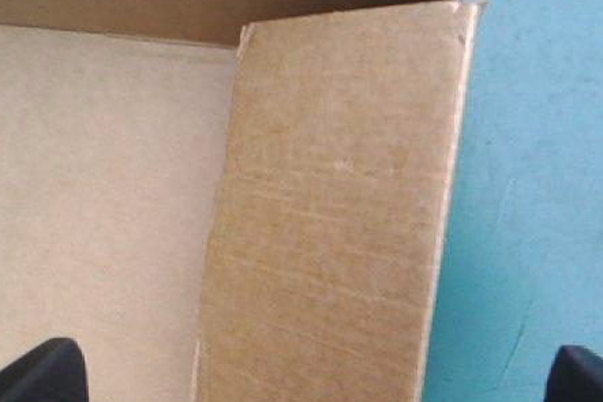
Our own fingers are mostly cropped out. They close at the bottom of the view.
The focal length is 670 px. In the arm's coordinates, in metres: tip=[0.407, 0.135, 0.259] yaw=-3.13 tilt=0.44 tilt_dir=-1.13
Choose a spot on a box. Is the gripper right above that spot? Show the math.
Box: pixel (75, 63)
Spot straight below the gripper: (387, 302)
Error right in the image ~ -0.146 m
Error up in the image ~ 0.106 m
Image right, in the arm's axes = (cos(yaw), sin(yaw)) = (cos(-3.13), sin(-3.13)) = (-1.000, -0.012)
Image up, in the arm's axes = (-sin(yaw), cos(yaw)) = (0.012, -1.000)
Move = error right * image right + error up * image up = -0.146 * (-1.000, -0.012) + 0.106 * (0.012, -1.000) = (0.147, -0.104) m
New position = tip + move = (0.407, 0.135) + (0.147, -0.104) = (0.554, 0.031) m
Length of the move = sqrt(0.147**2 + (-0.104)**2) = 0.180 m
Lined up (within 0.02 m)? 0.180 >= 0.02, so no
